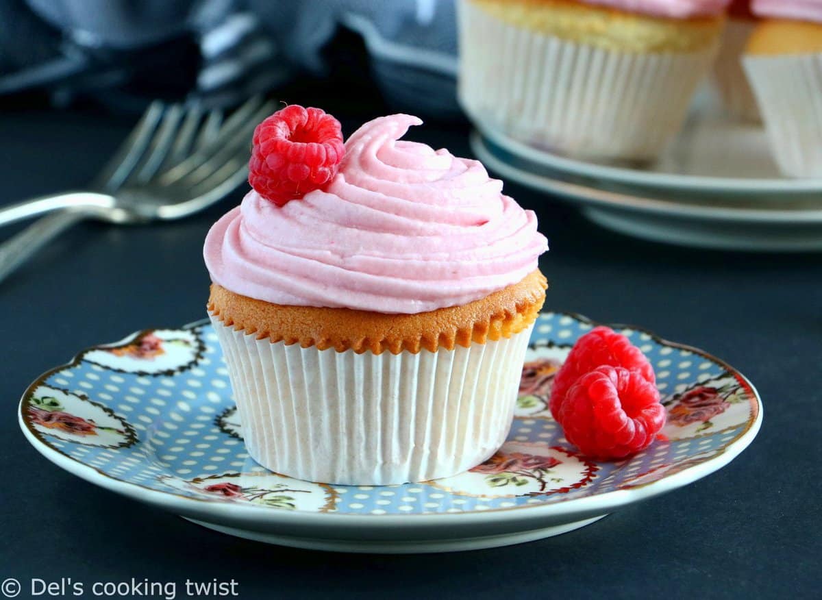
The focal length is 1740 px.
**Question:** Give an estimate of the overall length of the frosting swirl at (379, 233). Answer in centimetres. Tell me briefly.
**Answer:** Around 6.8 centimeters, longest side.

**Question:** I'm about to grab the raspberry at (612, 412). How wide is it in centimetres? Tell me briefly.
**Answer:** 2.2 centimeters wide.

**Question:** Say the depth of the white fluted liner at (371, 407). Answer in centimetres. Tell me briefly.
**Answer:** 36.2 centimeters.

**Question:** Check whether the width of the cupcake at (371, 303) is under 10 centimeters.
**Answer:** yes

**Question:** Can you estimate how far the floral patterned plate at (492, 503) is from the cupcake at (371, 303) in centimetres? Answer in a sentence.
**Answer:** I get 4.7 centimeters.

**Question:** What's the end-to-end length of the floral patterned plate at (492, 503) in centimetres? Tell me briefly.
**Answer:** around 14.8 centimeters

